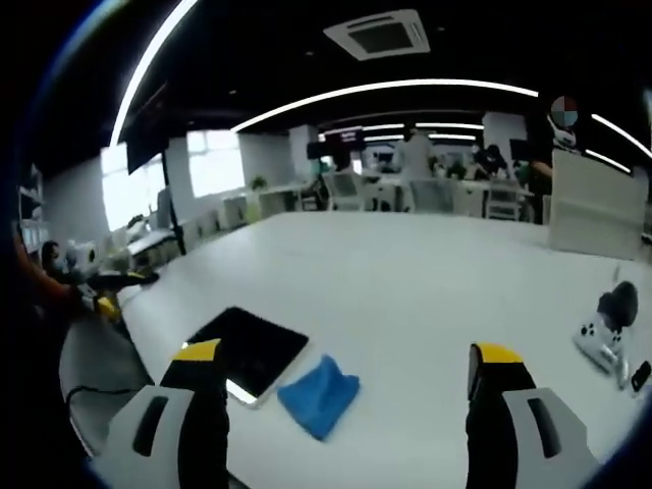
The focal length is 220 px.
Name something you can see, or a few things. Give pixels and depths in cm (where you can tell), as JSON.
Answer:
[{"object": "cloth", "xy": [318, 393], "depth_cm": 23.0}, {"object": "mirror", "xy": [243, 349]}, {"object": "white panel", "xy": [596, 205]}]

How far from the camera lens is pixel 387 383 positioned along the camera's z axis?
24.8 centimetres

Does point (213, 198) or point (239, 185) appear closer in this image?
point (213, 198)

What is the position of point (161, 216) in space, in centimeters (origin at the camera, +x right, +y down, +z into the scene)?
(-98.0, -18.5, 89.6)

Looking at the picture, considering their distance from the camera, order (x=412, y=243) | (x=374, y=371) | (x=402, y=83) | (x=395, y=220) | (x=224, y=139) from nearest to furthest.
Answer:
(x=374, y=371) < (x=412, y=243) < (x=395, y=220) < (x=402, y=83) < (x=224, y=139)

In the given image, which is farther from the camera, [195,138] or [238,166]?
[238,166]

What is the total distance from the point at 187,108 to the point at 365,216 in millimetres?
4406

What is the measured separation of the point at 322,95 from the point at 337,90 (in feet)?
1.180

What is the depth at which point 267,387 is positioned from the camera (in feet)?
0.810

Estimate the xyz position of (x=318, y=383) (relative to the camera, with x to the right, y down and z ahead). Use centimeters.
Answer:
(-2.5, 17.8, 24.6)

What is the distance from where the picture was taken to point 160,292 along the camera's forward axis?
0.521 metres

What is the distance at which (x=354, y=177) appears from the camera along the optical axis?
87.18 inches

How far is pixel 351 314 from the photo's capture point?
40.4 centimetres

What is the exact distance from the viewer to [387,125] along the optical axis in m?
5.210

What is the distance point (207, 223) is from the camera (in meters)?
4.345

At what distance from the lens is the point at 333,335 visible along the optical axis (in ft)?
1.155

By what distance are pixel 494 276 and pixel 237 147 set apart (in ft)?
19.965

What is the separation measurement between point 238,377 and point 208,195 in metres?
5.267
